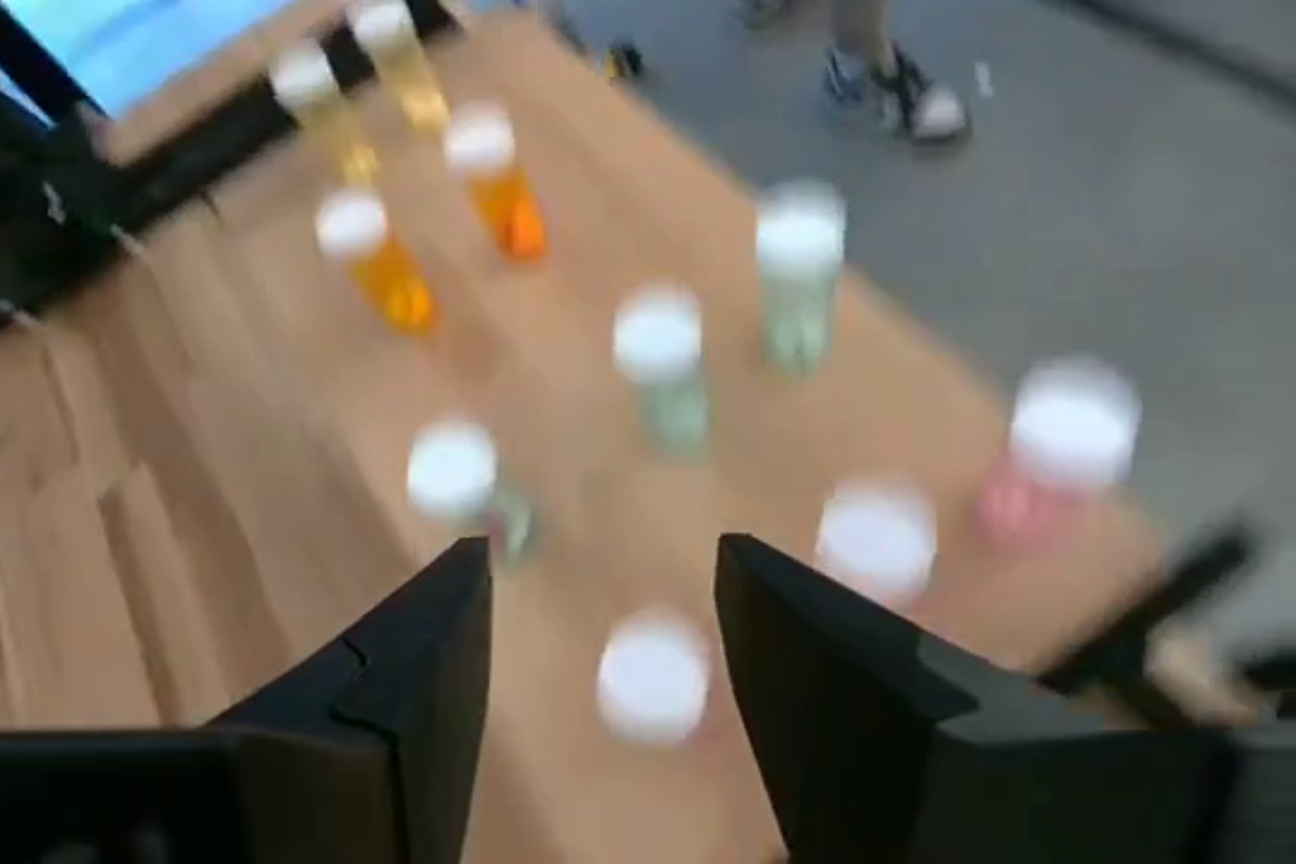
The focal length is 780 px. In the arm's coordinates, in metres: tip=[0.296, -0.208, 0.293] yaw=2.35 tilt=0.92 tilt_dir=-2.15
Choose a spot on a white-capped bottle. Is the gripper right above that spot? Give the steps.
White-capped bottle: pixel (654, 673)
Going straight down, the gripper lands at: (686, 696)
Error right in the picture ≈ -0.007 m
Error up in the picture ≈ 0.006 m
Picture right, in the arm's axes = (cos(yaw), sin(yaw)) = (cos(2.35), sin(2.35)) = (-0.703, 0.711)
Picture up, in the arm's axes = (-sin(yaw), cos(yaw)) = (-0.711, -0.703)
Move = error right × picture right + error up × picture up = -0.007 × (-0.703, 0.711) + 0.006 × (-0.711, -0.703) = (0.001, -0.009) m
New position = tip + move = (0.296, -0.208) + (0.001, -0.009) = (0.297, -0.217) m
Distance to move = √(0.001² + (-0.009)²) = 0.009 m
Lined up (within 0.02 m)? 0.009 < 0.02, so yes
